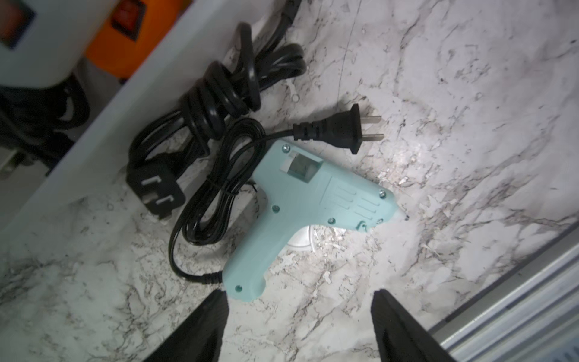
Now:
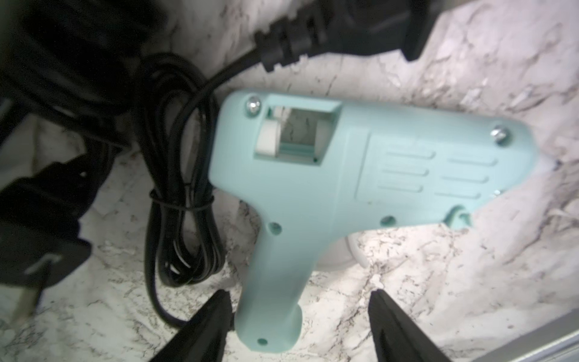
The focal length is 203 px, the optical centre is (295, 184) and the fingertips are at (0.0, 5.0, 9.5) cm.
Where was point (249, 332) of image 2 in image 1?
[232, 280]
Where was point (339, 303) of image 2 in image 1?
[299, 291]
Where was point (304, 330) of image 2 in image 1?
[269, 314]
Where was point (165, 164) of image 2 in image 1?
[226, 165]
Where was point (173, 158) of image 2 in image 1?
[230, 164]
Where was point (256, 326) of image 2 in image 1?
[238, 275]
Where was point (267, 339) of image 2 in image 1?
[242, 286]
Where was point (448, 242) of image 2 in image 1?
[371, 255]
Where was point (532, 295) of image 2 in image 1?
[417, 303]
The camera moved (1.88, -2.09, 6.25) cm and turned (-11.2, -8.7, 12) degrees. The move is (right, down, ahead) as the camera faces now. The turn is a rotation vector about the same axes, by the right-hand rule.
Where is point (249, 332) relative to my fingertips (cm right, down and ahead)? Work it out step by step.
In image 1: (232, 280)
Lens distortion: small
Without the rotation = (232, 280) rotated by (11.2, 8.7, -12) degrees = (283, 240)
Disparity in y = 240 - 332 = -92 px
Pixels from centre = 240 - 184 = 56 px
Depth = (focal length * move down - pixels from centre * move ahead) / disparity = (203 * (-2.09) - 56 * 6.25) / (-92) = (-424.27 - 350) / (-92) = -774.27 / (-92) = 8.4 cm
Right of the camera: about -1.9 cm
Down from the camera: about 5.8 cm
From the fingertips = (right, down, depth) - fingertips = (-1.9, 5.8, 8.4) - (0.0, 5.0, 9.5) = (-1.9, 0.8, -1.1) cm
Between the fingers? yes
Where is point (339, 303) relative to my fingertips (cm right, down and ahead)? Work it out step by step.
In image 1: (299, 291)
Lens distortion: small
Without the rotation = (299, 291) rotated by (11.2, 8.7, -12) degrees = (346, 240)
Disparity in y = 240 - 303 = -63 px
Pixels from centre = 240 - 184 = 56 px
Depth = (focal length * move down - pixels from centre * move ahead) / disparity = (203 * (-2.09) - 56 * 6.25) / (-63) = (-424.27 - 350) / (-63) = -774.27 / (-63) = 12.3 cm
Right of the camera: about 2.7 cm
Down from the camera: about 6.7 cm
From the fingertips = (right, down, depth) - fingertips = (2.7, 6.7, 12.3) - (0.0, 5.0, 9.5) = (2.7, 1.7, 2.8) cm
Between the fingers? no
